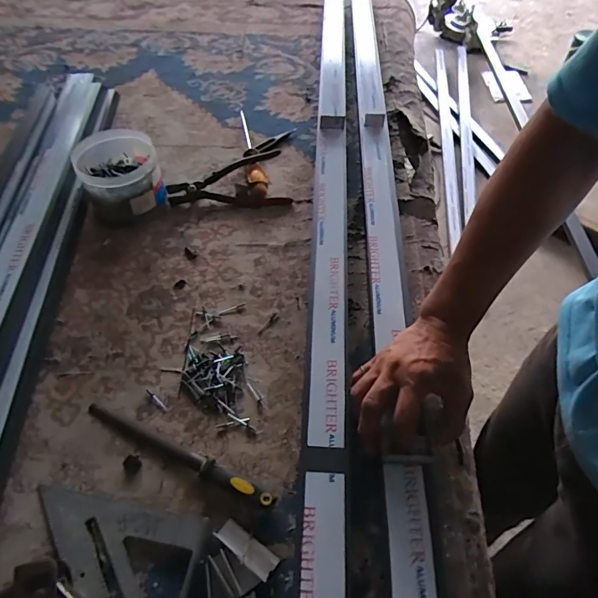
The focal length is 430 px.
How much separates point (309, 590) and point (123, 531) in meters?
0.18

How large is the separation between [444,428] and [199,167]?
22.19 inches

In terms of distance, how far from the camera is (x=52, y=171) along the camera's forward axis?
0.66 metres

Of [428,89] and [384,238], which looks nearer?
[384,238]

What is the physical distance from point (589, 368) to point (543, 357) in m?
0.08

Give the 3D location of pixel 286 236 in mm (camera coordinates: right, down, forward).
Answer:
(-19, -93, 645)

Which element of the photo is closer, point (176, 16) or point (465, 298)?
point (465, 298)

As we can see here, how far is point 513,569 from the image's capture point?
48.1 centimetres

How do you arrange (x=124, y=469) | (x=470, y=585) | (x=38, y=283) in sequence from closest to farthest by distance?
1. (x=470, y=585)
2. (x=124, y=469)
3. (x=38, y=283)

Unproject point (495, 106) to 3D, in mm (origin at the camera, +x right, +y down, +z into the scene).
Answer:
(1000, -977, 2207)

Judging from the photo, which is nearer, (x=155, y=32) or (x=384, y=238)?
(x=384, y=238)

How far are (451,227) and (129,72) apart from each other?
4.203 feet

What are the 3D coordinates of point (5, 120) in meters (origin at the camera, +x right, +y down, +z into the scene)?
(-0.552, -0.336, 0.817)

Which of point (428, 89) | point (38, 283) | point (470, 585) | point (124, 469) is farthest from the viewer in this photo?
point (428, 89)

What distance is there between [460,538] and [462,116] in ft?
7.16

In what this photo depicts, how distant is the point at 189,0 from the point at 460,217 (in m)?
1.22

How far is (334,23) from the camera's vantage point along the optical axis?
1071 mm

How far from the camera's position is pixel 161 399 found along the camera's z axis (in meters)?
0.49

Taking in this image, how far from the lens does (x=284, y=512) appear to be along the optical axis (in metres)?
0.43

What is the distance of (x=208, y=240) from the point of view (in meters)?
0.65

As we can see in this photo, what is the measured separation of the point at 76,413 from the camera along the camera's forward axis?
0.49 m

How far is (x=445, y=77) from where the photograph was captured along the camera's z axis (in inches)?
90.92

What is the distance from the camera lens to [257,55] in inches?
38.76
